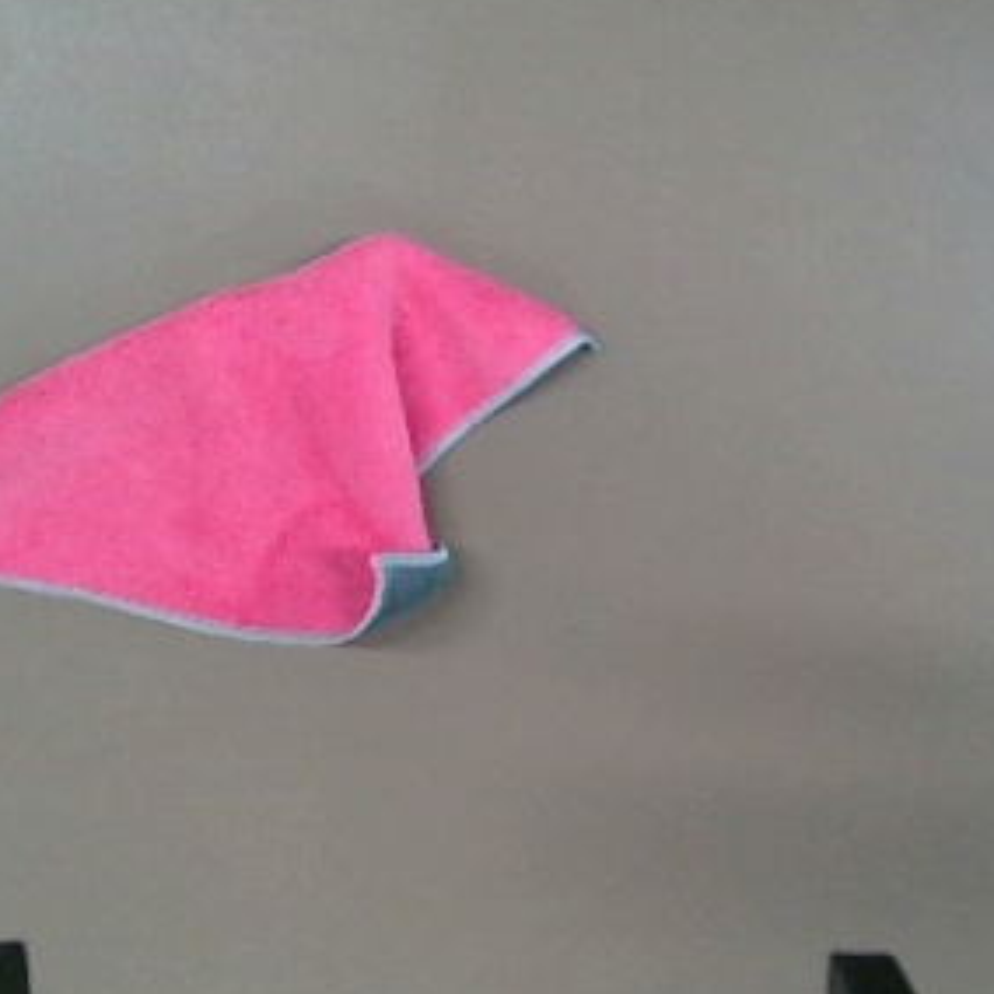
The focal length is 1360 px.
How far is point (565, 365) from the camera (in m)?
0.575
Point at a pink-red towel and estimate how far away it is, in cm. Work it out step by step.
Pixel: (243, 467)
Opposite edges: (3, 586), (586, 336)
Size in the image = √((586 − 3)² + (586 − 336)²) = 634 px
Physical size ≈ 26.8 cm
Distance from the camera = focal length × physical size ÷ size in the image = 1360 × 26.8 ÷ 634 = 57.5 cm
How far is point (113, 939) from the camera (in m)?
0.602
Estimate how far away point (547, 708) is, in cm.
59.7
